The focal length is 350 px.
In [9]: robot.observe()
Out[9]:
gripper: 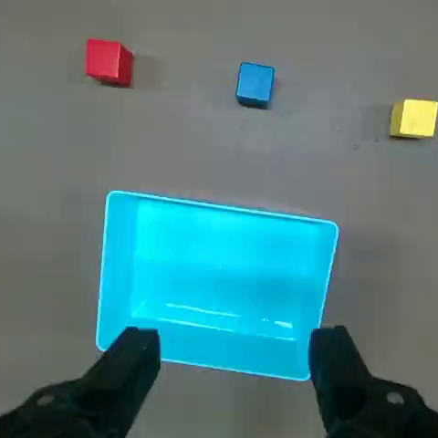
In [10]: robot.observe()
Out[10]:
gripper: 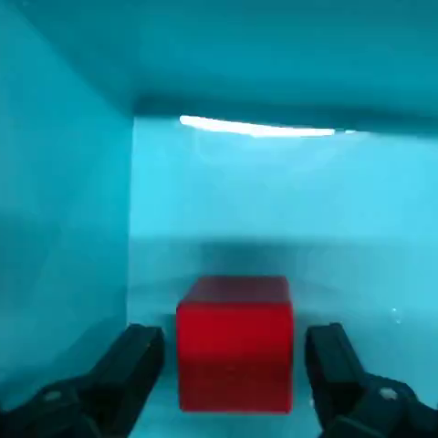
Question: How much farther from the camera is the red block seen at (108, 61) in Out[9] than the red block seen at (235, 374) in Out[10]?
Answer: 353 millimetres

